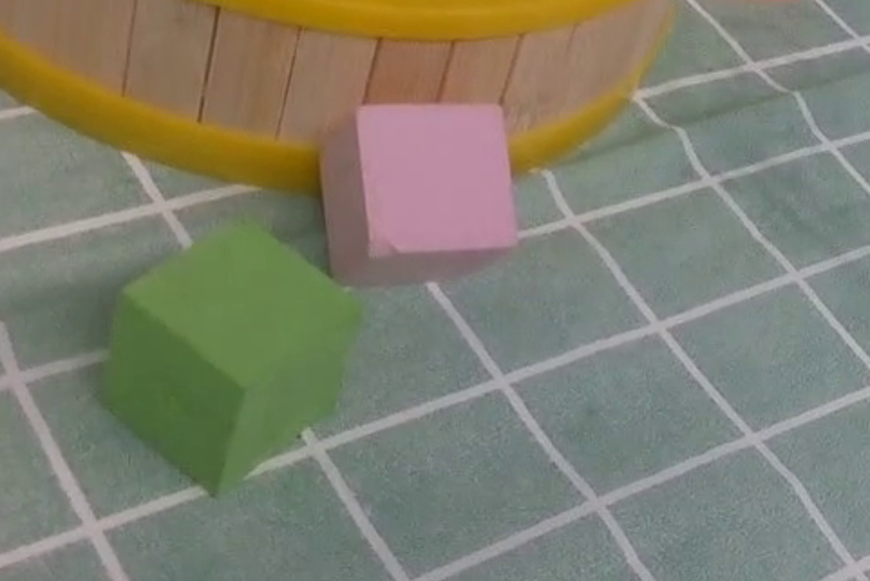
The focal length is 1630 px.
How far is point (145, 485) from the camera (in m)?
0.332
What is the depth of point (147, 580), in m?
0.316
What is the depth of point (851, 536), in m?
0.379
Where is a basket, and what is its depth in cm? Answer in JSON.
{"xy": [199, 46], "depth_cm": 37.6}
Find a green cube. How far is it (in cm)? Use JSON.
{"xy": [232, 330], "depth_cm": 32.4}
